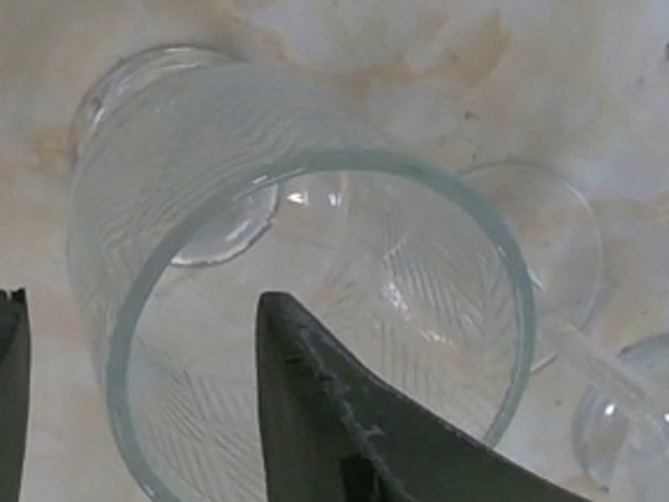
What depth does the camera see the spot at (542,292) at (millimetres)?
approximately 304 millimetres
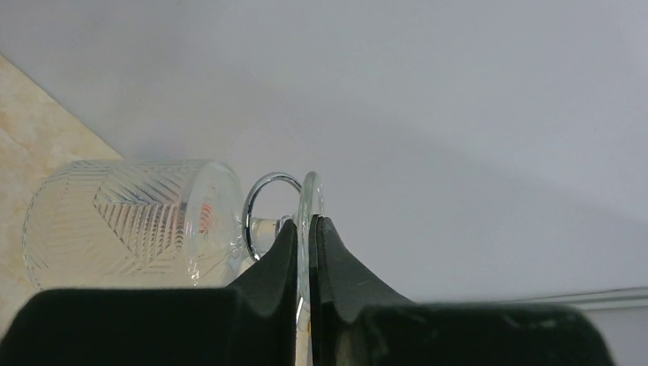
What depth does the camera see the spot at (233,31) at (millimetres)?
approximately 369 millimetres
